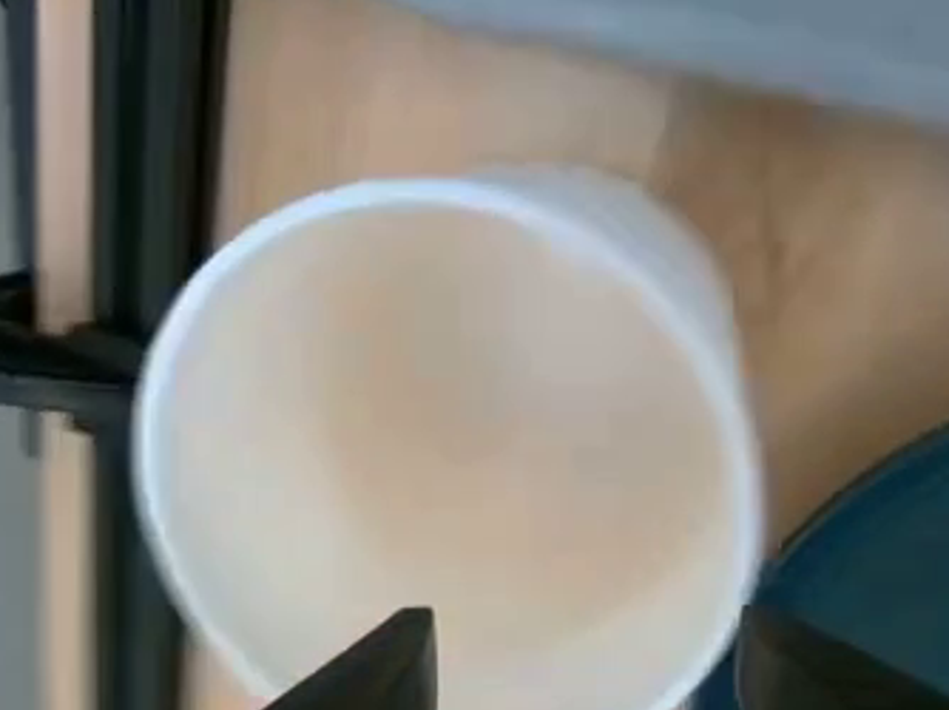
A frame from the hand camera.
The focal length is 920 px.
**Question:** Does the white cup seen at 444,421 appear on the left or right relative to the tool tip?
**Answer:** Left.

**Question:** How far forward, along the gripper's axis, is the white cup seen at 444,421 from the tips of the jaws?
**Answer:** 116 millimetres.

